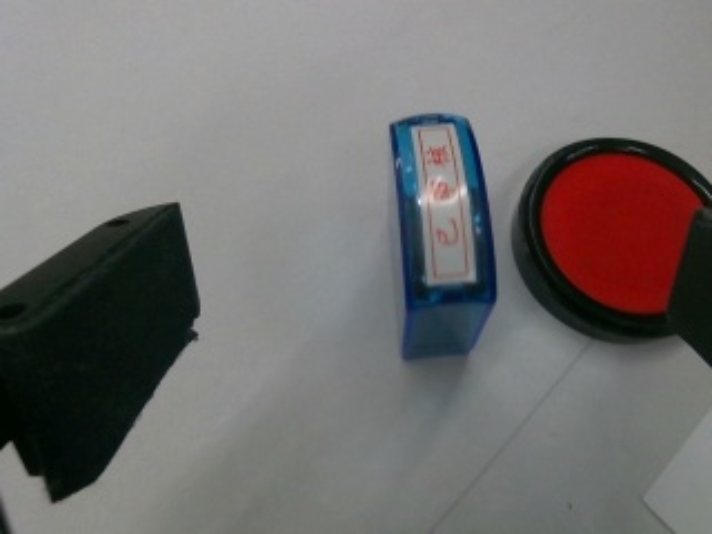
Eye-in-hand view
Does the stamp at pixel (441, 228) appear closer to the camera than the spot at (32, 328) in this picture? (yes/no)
No.
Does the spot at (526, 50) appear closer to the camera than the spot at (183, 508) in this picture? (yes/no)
No.
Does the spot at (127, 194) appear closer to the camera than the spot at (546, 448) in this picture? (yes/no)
No.
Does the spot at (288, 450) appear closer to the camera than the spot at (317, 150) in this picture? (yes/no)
Yes.
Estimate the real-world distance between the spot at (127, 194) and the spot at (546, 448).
15.7 cm.
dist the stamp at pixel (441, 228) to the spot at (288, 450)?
7.8 cm.
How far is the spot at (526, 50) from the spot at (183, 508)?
19.6 cm.
